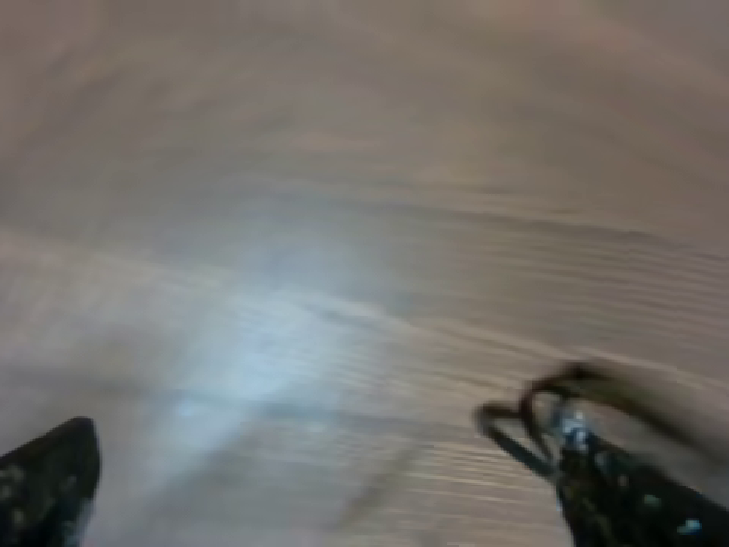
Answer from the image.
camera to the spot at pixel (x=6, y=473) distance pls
67 millimetres
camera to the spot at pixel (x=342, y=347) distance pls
323 millimetres
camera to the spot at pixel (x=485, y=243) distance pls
388 millimetres
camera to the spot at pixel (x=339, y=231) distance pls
342 millimetres
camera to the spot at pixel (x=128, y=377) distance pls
270 millimetres
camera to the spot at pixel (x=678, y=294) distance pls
456 millimetres
